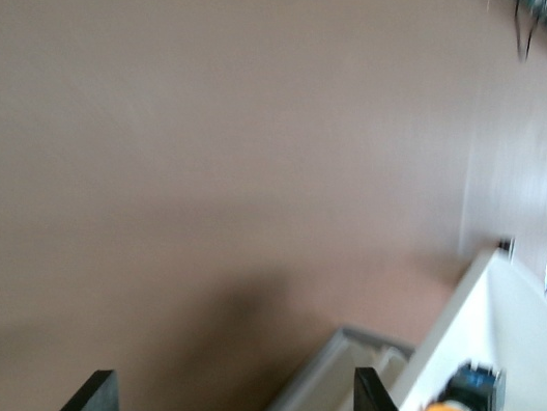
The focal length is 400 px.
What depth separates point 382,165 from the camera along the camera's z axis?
2.015 feet

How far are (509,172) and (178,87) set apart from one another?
3.083 feet

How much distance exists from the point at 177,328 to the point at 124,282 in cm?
7.7

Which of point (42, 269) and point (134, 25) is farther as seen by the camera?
point (134, 25)

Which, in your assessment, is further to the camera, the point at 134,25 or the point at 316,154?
the point at 316,154

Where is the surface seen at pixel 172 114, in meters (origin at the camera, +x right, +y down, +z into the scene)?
(-0.092, -0.082, 0.367)

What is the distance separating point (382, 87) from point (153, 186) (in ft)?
1.263

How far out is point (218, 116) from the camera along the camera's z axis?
40.1 cm

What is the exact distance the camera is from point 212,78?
39.4 cm

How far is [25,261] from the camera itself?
0.292 m

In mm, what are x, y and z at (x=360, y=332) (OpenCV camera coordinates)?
(118, 174, 544)

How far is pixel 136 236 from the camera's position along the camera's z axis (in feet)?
1.154

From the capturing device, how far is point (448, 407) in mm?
302

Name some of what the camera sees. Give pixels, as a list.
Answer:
- drawer (519,335)

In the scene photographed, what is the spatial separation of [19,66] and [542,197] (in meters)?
1.413

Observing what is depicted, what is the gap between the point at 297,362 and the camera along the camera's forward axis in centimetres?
51.9

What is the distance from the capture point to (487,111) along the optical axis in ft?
2.881

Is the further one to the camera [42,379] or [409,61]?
[409,61]
